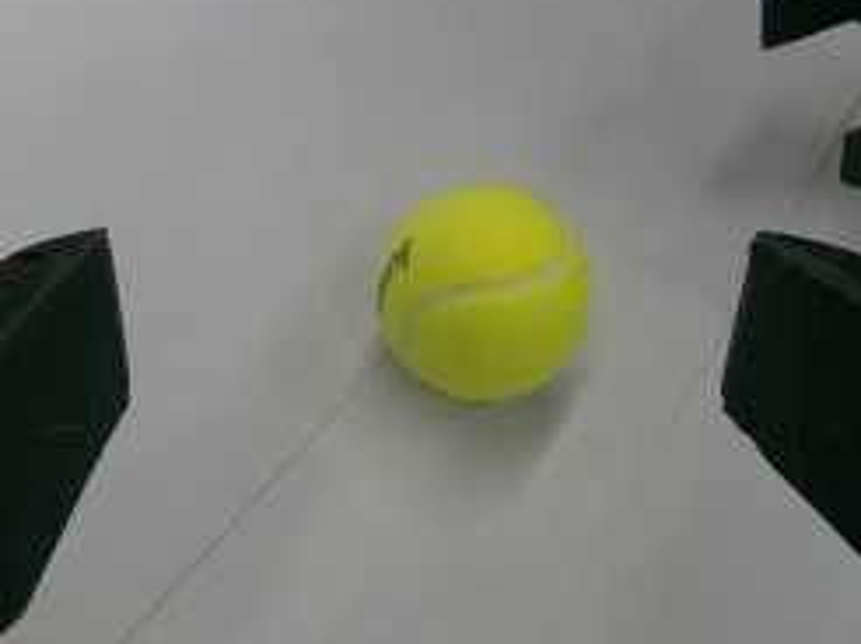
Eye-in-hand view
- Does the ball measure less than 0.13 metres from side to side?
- Yep
